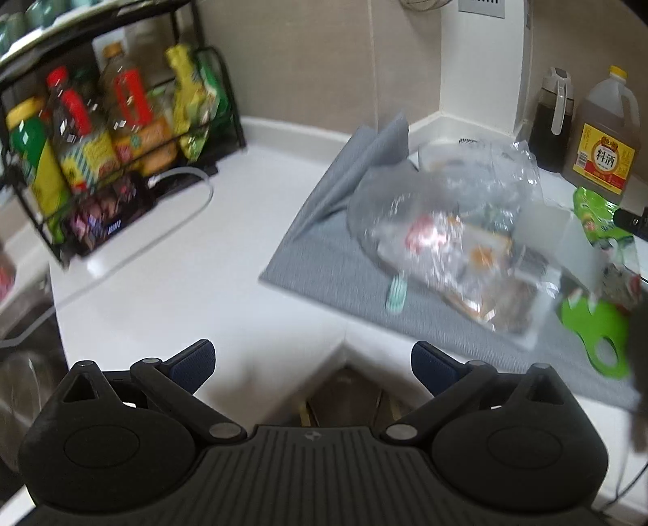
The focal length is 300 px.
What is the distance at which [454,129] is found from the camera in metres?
0.482

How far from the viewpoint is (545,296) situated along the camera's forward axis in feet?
0.627

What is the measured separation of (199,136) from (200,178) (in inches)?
3.23

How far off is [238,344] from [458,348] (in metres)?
0.186

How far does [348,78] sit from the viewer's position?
0.342 m

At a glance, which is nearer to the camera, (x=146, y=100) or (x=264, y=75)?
(x=146, y=100)

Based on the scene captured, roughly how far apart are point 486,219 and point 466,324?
100 mm

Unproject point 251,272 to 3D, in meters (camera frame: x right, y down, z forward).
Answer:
(-0.067, -0.002, 0.320)

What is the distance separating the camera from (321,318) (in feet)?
0.880

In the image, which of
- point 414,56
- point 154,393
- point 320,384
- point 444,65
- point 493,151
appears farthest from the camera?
point 444,65

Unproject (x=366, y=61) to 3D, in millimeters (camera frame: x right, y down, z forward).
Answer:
(65, -264, 308)

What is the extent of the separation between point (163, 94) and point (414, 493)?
2.126 feet

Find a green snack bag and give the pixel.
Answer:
[597, 213]

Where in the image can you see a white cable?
(165, 234)

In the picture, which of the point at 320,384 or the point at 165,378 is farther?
the point at 320,384

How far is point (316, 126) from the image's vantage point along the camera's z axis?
0.438 metres

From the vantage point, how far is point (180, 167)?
0.467 m

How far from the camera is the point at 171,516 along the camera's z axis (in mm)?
33

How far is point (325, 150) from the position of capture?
445 mm

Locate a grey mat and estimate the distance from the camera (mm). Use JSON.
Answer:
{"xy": [324, 259], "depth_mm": 295}
